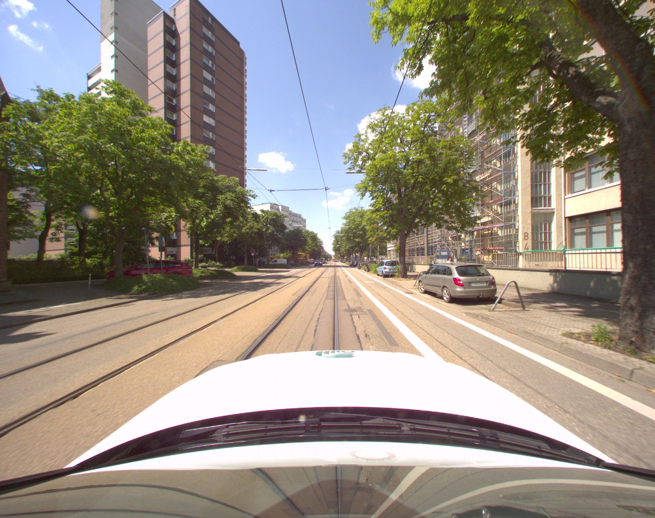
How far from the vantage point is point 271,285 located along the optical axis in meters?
15.3

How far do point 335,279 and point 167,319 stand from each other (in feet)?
48.1

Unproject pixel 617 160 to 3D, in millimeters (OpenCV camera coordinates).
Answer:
(4744, -1595, 4076)

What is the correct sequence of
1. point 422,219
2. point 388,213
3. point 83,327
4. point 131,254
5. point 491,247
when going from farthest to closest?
point 131,254 → point 491,247 → point 422,219 → point 388,213 → point 83,327

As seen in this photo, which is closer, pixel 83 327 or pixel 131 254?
pixel 83 327

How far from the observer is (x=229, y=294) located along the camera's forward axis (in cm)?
1125

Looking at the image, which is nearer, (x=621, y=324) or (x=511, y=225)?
(x=621, y=324)

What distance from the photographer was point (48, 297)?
10304 mm

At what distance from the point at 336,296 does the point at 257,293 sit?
407 centimetres

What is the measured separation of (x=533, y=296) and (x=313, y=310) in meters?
8.45

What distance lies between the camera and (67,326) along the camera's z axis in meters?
6.02

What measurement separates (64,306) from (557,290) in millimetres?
18557

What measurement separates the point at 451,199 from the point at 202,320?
1415 centimetres

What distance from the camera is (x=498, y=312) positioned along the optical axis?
22.4 ft

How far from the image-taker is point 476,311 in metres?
7.06

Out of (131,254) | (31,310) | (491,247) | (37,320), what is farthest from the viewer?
(131,254)

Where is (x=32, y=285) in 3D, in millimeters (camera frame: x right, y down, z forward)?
(-16894, 1552, 13843)

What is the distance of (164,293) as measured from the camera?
12156 millimetres

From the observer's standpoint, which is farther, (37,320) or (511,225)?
(511,225)

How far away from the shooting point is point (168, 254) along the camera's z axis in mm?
44672

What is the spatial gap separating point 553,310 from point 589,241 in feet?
54.7

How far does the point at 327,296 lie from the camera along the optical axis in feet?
33.6

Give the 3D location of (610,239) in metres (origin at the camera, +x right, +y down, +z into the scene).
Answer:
(18.48, -1.17, 16.24)
